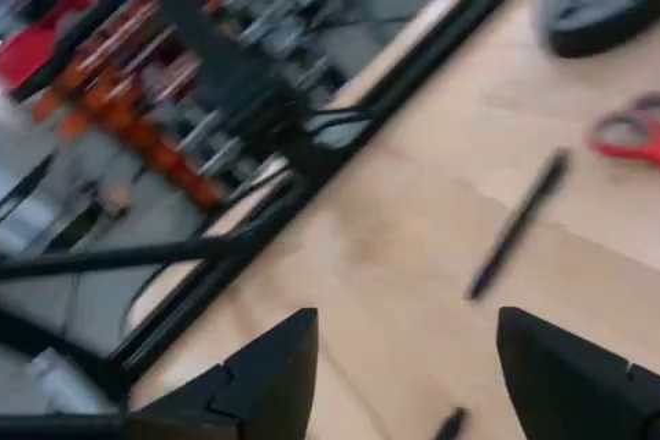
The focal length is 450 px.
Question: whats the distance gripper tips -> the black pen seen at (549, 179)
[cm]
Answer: 28.1 centimeters

